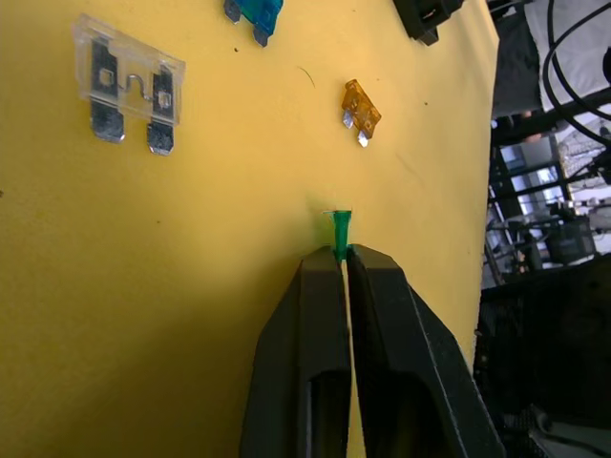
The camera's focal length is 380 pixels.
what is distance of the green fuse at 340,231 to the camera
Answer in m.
0.100m.

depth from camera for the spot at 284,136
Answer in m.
0.100m.

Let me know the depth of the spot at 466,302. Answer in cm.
18.1cm.

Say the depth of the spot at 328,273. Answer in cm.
8.1cm.

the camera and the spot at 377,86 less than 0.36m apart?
Yep.

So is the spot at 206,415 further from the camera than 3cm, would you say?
Yep.

